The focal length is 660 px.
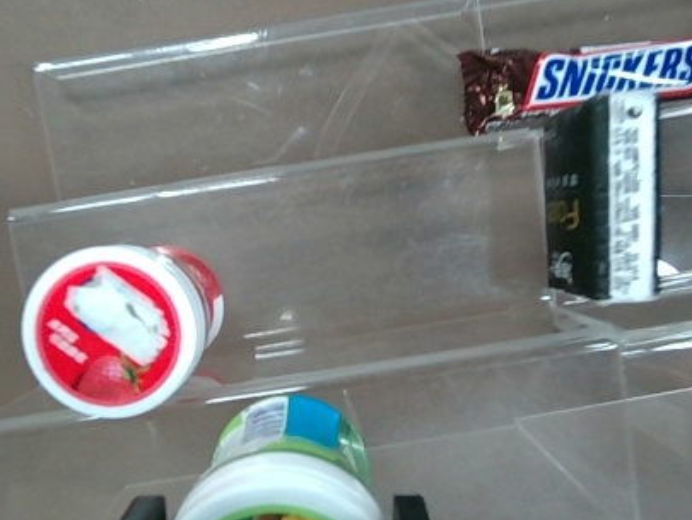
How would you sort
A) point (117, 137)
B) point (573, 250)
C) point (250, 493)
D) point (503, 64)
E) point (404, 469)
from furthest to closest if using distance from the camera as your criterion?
1. point (117, 137)
2. point (503, 64)
3. point (573, 250)
4. point (404, 469)
5. point (250, 493)

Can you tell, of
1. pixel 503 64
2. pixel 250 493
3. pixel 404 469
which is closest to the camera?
pixel 250 493

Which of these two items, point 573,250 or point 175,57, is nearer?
point 573,250

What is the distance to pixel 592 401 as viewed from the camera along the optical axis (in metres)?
0.237

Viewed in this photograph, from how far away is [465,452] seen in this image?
23.6 cm

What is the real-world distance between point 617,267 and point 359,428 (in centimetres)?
11.0

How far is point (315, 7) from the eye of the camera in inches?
14.64

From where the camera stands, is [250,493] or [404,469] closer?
[250,493]

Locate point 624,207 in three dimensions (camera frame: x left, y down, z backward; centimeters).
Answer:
(-9.9, -1.8, -23.9)

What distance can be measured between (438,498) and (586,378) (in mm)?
69

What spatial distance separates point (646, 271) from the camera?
0.790ft

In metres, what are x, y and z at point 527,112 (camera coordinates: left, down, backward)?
(-0.090, -0.074, -0.336)

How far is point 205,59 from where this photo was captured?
1.212 feet

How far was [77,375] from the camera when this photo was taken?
20.1 cm

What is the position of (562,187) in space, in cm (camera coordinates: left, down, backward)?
(-8.4, -2.8, -26.1)

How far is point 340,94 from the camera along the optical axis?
37.4cm

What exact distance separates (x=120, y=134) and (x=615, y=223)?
26.4 centimetres

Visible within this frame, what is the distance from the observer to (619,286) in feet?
0.790

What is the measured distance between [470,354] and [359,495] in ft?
0.349

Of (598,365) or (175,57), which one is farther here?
(175,57)

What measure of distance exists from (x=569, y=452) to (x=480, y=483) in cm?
3.4

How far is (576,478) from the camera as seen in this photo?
0.779 ft

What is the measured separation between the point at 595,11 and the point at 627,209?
0.190 metres
